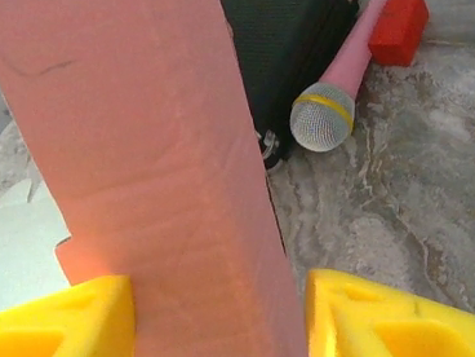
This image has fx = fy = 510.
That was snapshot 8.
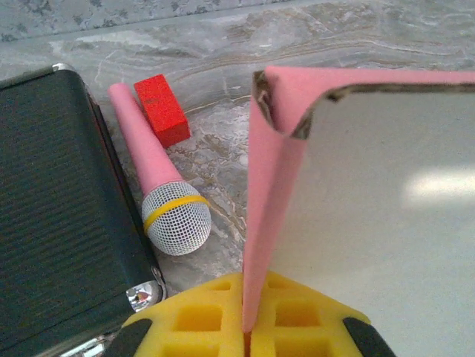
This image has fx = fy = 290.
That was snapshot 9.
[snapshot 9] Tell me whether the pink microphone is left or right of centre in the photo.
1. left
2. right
1.
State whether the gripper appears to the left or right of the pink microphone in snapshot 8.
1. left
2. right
1.
